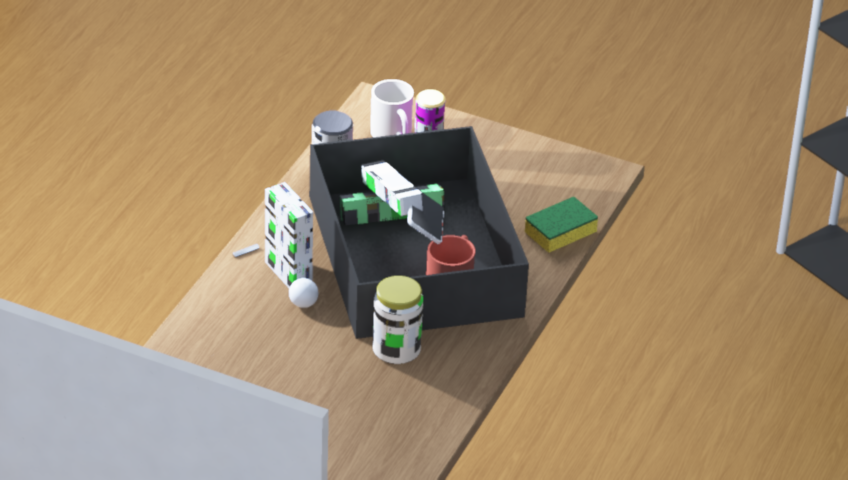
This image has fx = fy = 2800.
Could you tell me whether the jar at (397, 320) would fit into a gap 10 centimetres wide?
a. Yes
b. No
a. Yes

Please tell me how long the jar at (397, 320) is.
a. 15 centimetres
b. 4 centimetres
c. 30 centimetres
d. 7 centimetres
a. 15 centimetres

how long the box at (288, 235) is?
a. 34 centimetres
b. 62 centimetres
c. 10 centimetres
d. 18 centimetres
d. 18 centimetres

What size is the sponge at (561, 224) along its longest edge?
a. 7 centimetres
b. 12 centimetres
b. 12 centimetres

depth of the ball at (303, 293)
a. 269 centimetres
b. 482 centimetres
b. 482 centimetres

